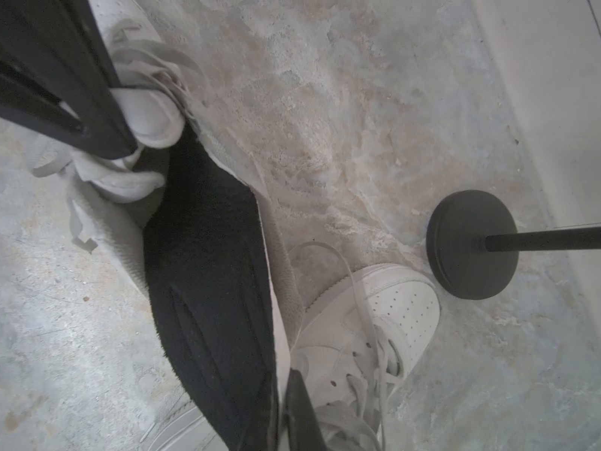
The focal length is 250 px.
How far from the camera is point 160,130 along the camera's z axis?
9.7cm

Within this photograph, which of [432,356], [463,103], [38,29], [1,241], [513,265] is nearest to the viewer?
[38,29]

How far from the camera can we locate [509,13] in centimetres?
33.1

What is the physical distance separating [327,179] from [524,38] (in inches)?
11.35

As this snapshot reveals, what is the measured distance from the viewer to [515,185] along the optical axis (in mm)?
351

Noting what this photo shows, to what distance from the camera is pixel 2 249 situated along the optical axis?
0.17 metres

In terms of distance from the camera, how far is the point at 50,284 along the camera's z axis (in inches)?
7.18

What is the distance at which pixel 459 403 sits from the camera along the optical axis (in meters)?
0.29

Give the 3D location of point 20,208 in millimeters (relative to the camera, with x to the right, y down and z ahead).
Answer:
(-222, -13, 183)

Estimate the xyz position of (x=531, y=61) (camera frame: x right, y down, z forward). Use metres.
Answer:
(0.269, -0.179, 0.332)

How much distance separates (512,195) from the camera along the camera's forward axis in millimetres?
348

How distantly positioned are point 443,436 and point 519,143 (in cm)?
34.5

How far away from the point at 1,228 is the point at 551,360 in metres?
0.59

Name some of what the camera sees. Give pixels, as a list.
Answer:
- black insole [211, 273]

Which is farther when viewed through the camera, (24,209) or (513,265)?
(513,265)

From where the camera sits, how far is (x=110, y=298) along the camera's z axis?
0.19m

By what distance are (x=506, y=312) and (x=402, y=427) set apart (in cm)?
18.3

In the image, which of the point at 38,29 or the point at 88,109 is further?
the point at 88,109
